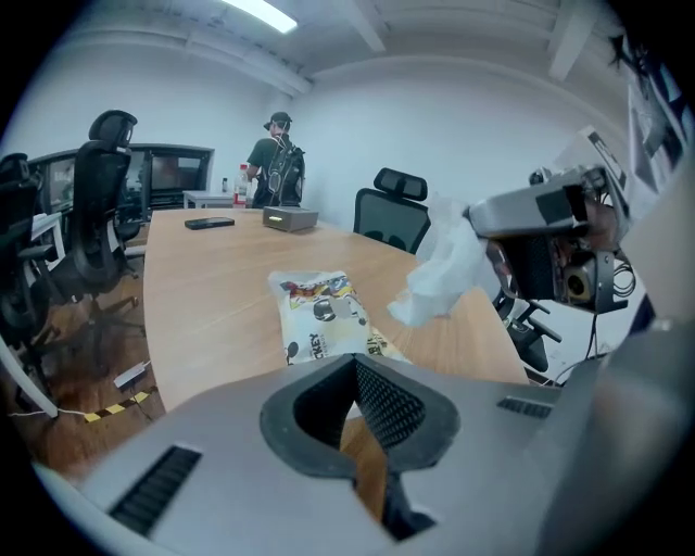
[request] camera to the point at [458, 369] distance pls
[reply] I'd say 16.3 cm.
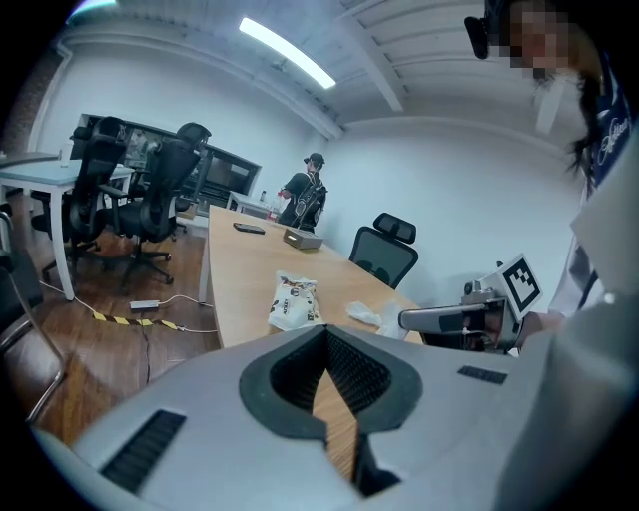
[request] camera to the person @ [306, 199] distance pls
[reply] I'd say 151.3 cm.
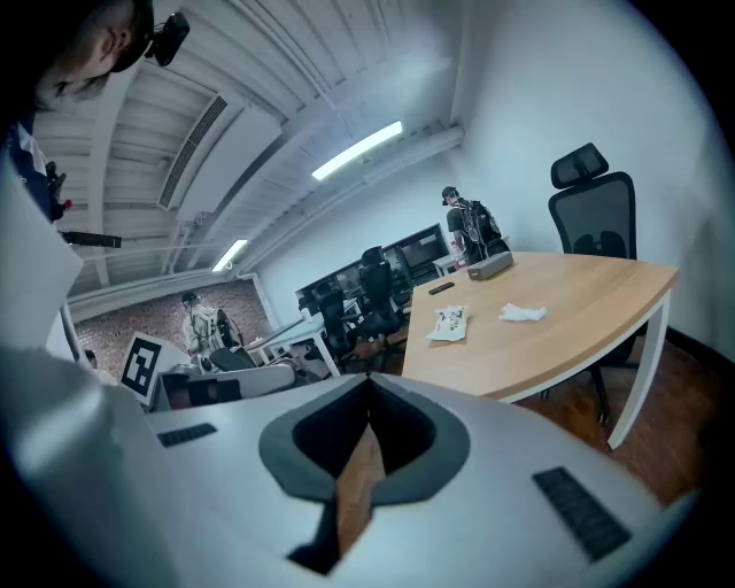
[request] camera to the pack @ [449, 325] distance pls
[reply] I'd say 46.8 cm.
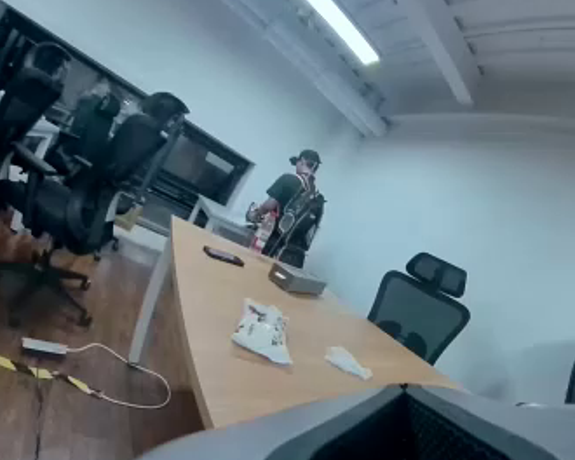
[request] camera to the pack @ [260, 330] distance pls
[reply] I'd say 49.8 cm.
